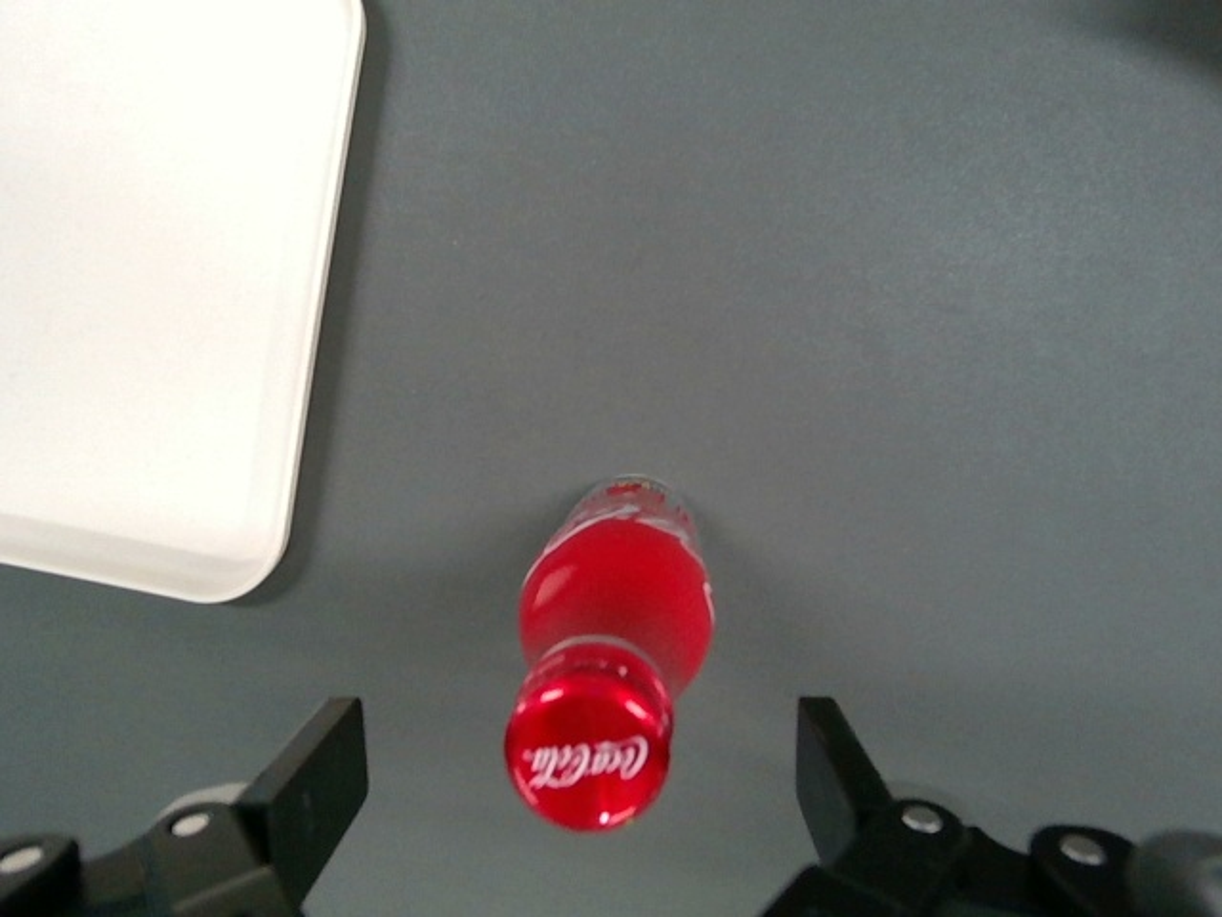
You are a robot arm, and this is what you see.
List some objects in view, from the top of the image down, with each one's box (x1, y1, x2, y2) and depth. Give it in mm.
1. white tray: [0, 0, 365, 602]; 295 mm
2. red Coca-Cola bottle: [504, 476, 714, 831]; 156 mm

